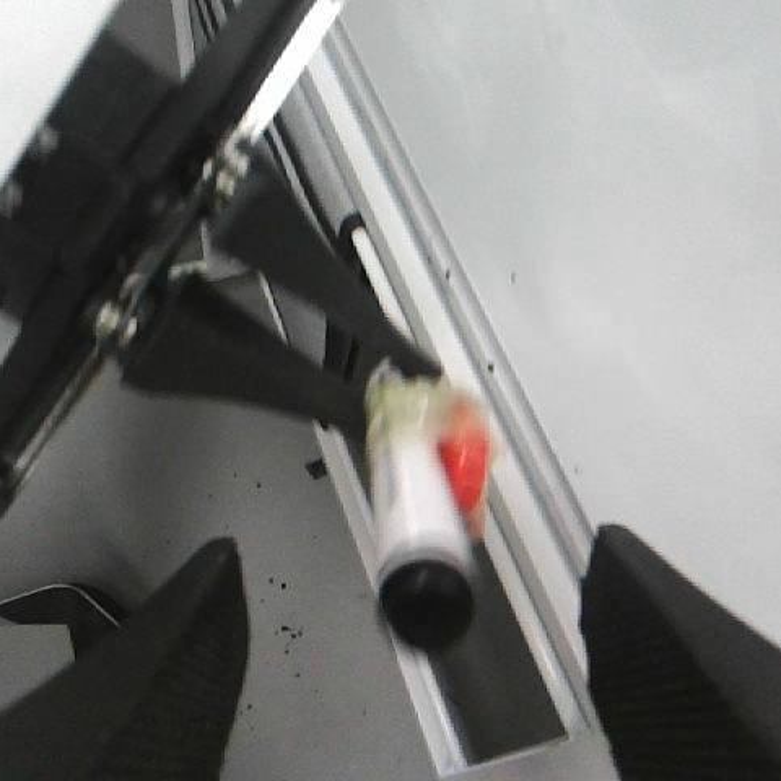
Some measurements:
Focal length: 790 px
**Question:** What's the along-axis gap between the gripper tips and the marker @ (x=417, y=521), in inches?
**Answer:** About 0.3 in

